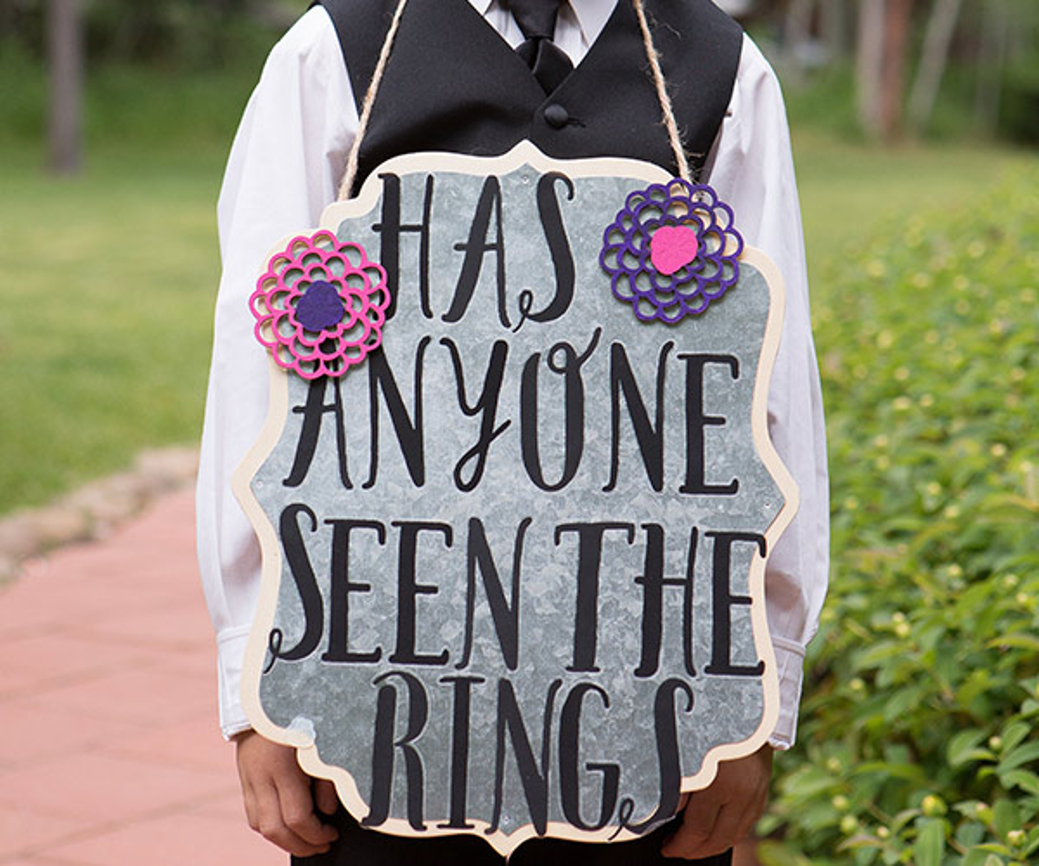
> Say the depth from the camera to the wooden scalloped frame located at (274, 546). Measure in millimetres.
About 1258 millimetres.
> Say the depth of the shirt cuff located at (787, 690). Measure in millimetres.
About 1339 millimetres.
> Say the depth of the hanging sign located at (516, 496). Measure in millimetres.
About 1270 millimetres.
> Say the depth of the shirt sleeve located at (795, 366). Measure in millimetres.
About 1345 millimetres.
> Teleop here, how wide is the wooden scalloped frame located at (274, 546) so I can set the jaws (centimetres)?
My estimate is 29.0 centimetres.
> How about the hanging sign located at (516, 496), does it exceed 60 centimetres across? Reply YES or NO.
NO
